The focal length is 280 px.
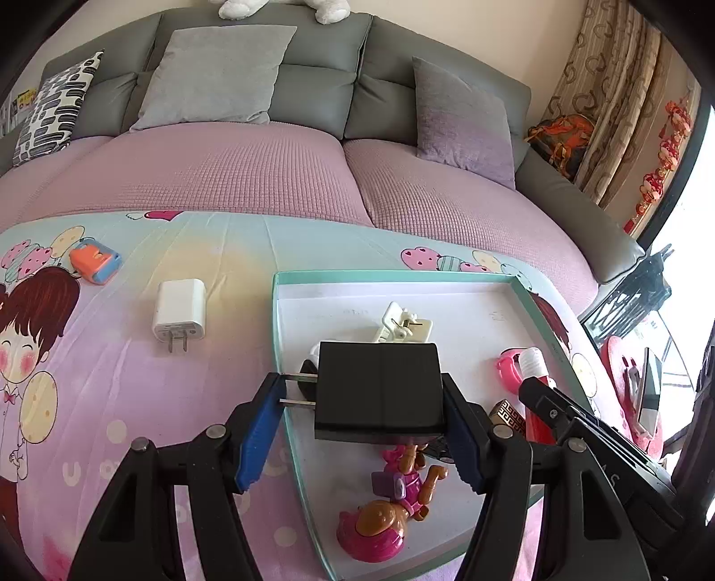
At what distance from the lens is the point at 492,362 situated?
245 millimetres

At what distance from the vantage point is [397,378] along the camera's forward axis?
0.341 ft

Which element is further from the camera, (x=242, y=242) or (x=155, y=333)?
(x=242, y=242)

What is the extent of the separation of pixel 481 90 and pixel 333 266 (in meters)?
0.939

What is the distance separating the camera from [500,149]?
2.319 feet

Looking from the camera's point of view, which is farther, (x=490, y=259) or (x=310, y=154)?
(x=310, y=154)

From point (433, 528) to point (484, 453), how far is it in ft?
0.433

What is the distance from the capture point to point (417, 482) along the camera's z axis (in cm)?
13.3

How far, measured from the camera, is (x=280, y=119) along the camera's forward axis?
64.1cm

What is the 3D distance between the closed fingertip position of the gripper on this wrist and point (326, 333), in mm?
95

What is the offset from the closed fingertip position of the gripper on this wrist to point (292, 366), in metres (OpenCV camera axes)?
(-0.047, 0.008, 0.065)

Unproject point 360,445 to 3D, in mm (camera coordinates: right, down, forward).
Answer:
(3, 93, 170)

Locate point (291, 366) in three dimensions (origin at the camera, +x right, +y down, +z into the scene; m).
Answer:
(-0.047, 0.043, 0.195)

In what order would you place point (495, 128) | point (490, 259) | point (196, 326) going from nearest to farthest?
1. point (196, 326)
2. point (490, 259)
3. point (495, 128)

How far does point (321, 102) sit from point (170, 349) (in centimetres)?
82.4

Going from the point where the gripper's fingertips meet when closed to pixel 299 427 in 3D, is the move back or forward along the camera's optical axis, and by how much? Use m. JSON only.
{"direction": "forward", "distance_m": 0.037}

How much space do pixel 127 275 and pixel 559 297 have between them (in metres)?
0.608

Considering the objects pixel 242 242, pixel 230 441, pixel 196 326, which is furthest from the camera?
pixel 242 242

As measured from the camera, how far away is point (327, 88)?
649mm

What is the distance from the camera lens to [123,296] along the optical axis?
0.184 m

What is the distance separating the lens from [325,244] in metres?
0.297

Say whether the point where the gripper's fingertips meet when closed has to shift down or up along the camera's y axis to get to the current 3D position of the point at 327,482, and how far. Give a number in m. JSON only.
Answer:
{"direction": "down", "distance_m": 0.076}

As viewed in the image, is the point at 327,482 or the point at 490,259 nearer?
the point at 327,482

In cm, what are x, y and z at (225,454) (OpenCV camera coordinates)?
(-3.9, 4.4, 6.7)

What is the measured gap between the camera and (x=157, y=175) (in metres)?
0.320

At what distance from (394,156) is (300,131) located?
259 mm

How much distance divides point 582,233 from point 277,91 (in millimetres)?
1068
